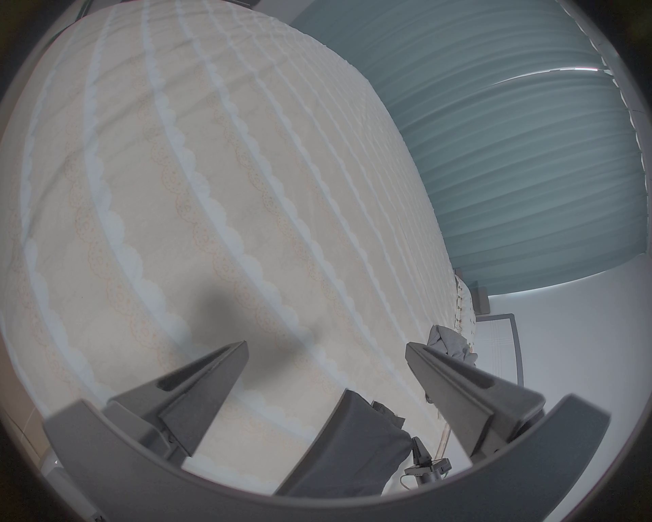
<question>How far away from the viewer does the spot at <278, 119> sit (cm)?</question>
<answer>20 cm, roughly.</answer>
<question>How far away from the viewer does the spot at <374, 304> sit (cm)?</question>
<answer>27 cm, roughly.</answer>
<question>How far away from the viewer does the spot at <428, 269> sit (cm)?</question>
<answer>57 cm, roughly.</answer>
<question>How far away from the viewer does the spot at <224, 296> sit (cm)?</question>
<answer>13 cm, roughly.</answer>
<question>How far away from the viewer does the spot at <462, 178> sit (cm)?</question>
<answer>103 cm, roughly.</answer>
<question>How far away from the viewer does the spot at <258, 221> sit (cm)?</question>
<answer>16 cm, roughly.</answer>
